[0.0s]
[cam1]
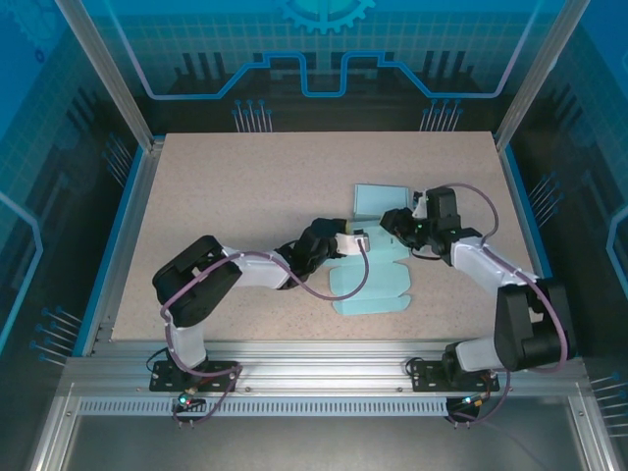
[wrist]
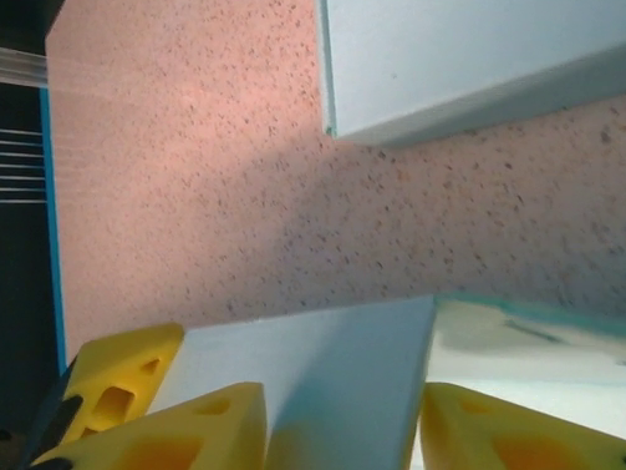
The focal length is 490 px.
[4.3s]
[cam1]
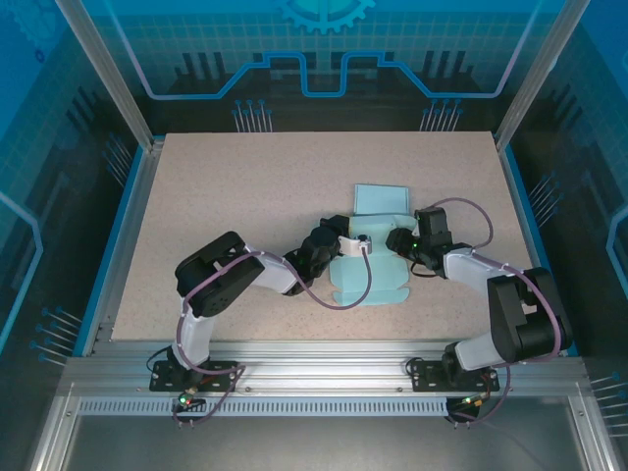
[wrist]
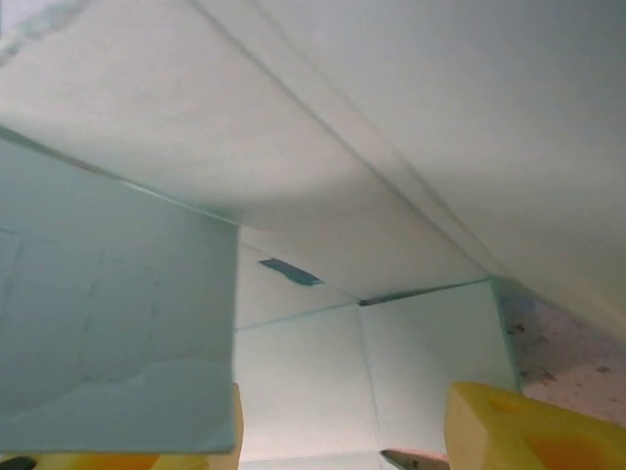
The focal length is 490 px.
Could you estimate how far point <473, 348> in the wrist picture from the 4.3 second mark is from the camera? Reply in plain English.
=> Its depth is about 11.1 centimeters.
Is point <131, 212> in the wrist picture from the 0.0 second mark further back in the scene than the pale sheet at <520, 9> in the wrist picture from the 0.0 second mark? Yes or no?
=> Yes.
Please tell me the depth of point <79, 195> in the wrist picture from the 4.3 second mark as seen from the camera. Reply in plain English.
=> About 6.7 centimeters from the camera.
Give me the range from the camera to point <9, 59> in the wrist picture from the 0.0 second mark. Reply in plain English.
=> The camera is 75.3 centimeters from point <9, 59> in the wrist picture from the 0.0 second mark.
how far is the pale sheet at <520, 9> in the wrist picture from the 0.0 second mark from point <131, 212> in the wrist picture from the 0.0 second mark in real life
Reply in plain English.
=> ~42.0 centimeters
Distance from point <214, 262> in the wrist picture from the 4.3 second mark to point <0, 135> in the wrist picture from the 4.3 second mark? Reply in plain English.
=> 3.4 centimeters or so.
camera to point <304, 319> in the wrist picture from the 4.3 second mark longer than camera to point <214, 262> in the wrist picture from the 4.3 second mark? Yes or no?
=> Yes.
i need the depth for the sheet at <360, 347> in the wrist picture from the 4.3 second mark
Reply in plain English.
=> Close to 12.9 centimeters.
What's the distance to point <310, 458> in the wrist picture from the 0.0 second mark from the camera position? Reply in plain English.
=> The camera is 8.6 centimeters from point <310, 458> in the wrist picture from the 0.0 second mark.
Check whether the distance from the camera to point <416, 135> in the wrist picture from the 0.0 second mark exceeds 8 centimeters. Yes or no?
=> Yes.
